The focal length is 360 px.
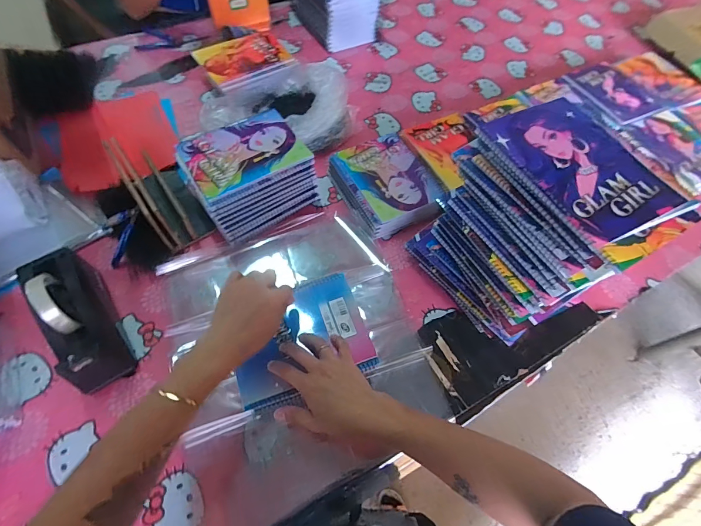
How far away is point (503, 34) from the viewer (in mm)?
1114

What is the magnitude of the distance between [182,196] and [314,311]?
40.5 cm

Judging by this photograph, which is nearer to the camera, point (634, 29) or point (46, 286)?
point (46, 286)

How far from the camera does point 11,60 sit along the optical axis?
31.82 inches

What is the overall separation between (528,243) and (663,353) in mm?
1739

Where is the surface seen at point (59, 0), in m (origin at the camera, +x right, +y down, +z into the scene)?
(-1.494, -1.349, 1.825)

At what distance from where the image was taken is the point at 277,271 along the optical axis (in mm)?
653

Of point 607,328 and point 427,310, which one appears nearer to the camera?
point 427,310

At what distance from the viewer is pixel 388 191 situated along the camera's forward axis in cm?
69.6

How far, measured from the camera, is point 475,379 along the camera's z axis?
1.879 feet

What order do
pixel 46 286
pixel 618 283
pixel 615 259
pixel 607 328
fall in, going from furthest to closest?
1. pixel 607 328
2. pixel 618 283
3. pixel 46 286
4. pixel 615 259

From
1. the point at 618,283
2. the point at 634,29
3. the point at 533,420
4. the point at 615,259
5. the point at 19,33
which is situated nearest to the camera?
the point at 615,259

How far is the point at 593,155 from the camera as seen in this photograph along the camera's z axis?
42.8cm

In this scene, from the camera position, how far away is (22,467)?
1.591ft

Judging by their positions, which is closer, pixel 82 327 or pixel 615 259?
pixel 615 259

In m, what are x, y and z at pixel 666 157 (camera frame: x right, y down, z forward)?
(0.712, -0.237, 0.800)

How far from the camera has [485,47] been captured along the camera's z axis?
107.5 cm

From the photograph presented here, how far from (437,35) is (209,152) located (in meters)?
0.831

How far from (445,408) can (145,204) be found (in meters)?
0.570

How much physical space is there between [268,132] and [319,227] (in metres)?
0.200

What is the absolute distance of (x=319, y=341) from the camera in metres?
0.496

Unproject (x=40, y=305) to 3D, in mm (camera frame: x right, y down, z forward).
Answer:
(-412, 57, 473)

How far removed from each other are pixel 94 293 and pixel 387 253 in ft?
1.592
